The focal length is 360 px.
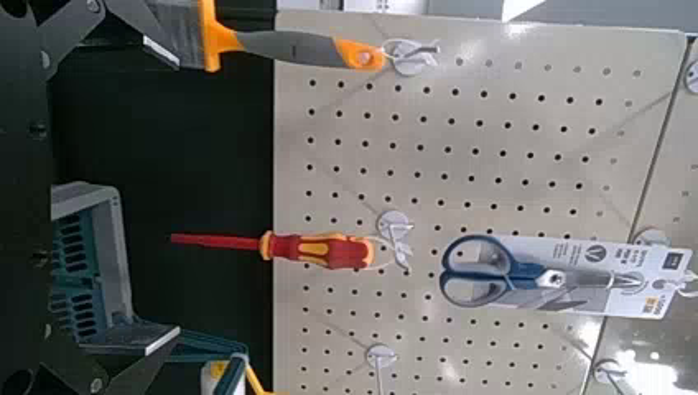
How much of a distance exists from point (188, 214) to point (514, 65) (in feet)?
1.280

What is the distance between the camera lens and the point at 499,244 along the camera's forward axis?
304 mm

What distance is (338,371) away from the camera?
456mm

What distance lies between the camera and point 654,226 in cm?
38.7

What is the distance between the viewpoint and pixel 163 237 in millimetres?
429

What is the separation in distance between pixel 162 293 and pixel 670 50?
614 millimetres

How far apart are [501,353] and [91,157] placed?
21.25 inches

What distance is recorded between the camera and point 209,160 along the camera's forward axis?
40.3cm

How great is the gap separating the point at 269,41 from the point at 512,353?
17.29 inches

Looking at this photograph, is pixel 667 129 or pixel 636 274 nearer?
pixel 636 274

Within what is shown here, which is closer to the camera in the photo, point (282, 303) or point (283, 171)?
point (283, 171)

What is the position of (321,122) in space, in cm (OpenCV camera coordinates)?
(-3.1, -8.3, 37.4)

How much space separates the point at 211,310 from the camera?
455mm

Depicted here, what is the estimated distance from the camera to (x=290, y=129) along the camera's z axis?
377 millimetres

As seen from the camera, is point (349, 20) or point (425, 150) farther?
point (425, 150)

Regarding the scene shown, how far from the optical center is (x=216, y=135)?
39.6 cm

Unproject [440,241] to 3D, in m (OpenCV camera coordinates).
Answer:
(0.100, 0.044, 0.403)

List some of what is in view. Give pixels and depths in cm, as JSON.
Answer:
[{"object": "blue scissors", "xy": [491, 272], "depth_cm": 30.9}]
